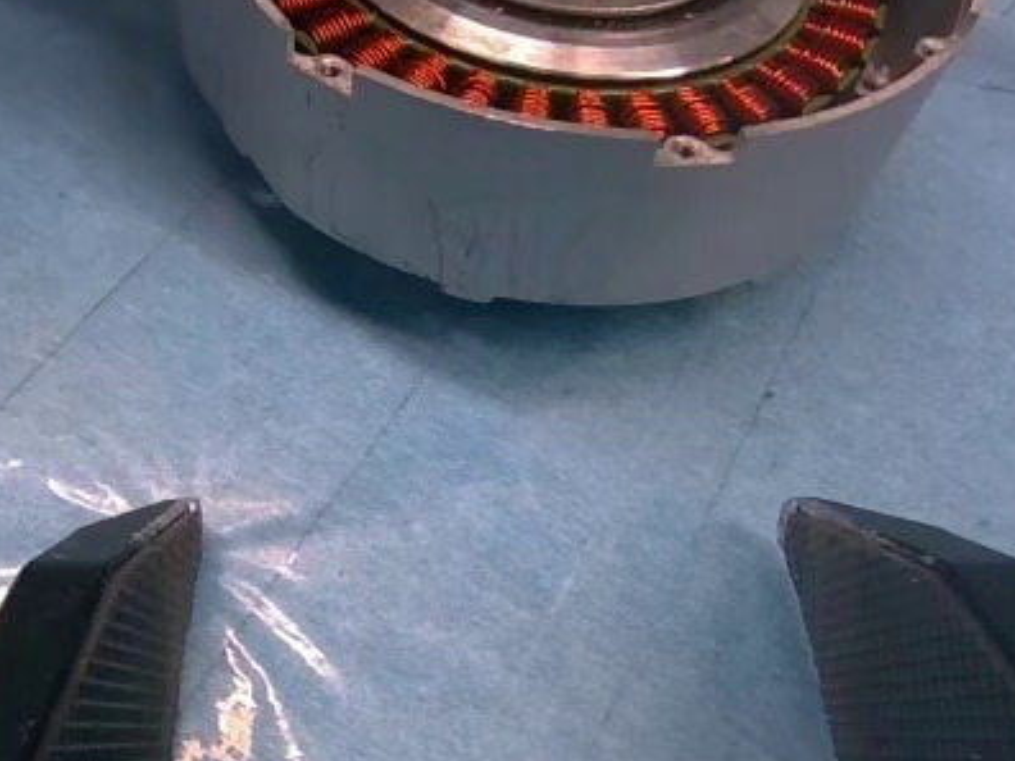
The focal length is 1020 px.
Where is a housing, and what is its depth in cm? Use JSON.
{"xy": [593, 134], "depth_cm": 9.8}
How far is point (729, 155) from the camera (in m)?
0.102
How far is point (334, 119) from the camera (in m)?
0.106
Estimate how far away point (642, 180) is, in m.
0.102
